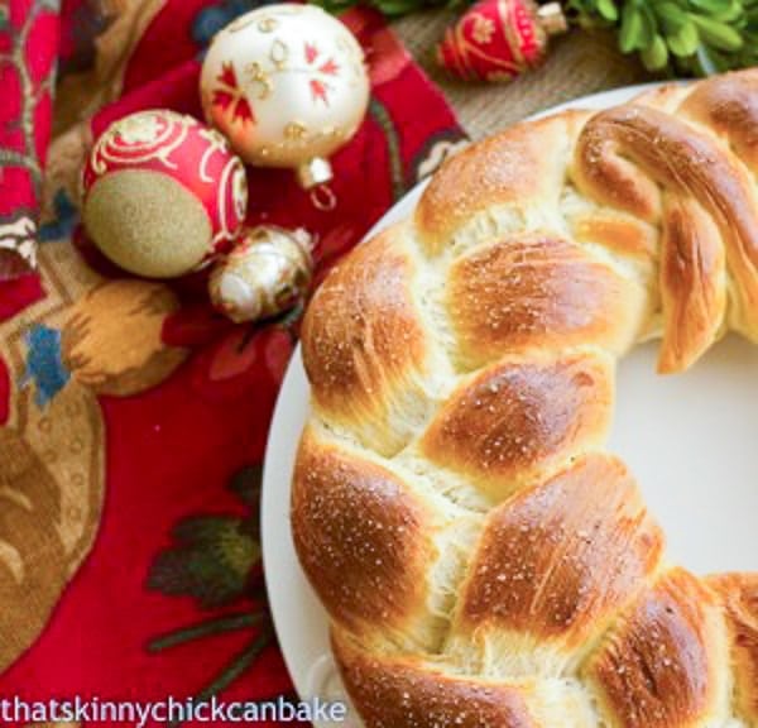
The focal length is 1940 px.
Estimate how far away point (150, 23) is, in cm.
77.6
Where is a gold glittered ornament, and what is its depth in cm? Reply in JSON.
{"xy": [263, 273], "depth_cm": 71.1}
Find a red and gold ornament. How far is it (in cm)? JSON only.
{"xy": [162, 194], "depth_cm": 70.5}
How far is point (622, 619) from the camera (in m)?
0.614
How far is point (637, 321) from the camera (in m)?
0.658
